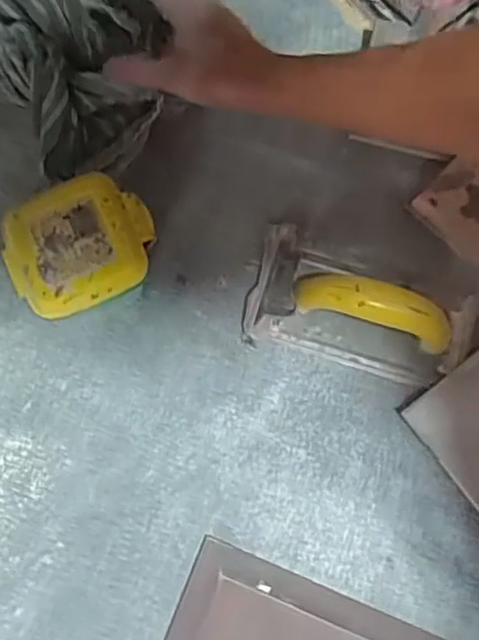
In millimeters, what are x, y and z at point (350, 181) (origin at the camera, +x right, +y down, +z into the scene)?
(102, -128, 580)

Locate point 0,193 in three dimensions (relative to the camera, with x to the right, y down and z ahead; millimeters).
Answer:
(-218, -116, 552)

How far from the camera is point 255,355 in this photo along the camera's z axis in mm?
537

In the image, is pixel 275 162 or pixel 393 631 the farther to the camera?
pixel 275 162

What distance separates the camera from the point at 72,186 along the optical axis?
45.8 centimetres

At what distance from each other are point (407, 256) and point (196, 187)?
8.09 inches

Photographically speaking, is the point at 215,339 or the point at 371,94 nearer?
the point at 371,94

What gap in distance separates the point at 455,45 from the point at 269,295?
0.23m

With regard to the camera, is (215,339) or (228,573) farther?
(215,339)

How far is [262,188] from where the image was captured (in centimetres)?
58.8

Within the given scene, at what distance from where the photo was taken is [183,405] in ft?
1.71

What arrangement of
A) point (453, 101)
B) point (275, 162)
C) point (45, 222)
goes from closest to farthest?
point (453, 101) < point (45, 222) < point (275, 162)

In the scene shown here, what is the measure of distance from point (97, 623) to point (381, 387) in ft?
0.98

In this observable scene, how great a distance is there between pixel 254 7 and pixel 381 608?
0.57m

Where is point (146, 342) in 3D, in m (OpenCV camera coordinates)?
(-0.081, 0.019, 0.533)

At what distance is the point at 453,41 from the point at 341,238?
20.8cm

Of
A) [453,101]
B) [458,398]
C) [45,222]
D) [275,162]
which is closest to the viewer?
[453,101]

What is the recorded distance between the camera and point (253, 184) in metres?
0.59

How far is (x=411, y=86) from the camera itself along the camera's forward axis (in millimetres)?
415

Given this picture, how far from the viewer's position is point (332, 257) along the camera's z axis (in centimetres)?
56.2

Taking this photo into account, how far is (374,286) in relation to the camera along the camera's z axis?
19.57 inches

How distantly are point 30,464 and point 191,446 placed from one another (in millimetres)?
132

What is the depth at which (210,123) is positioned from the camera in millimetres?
591
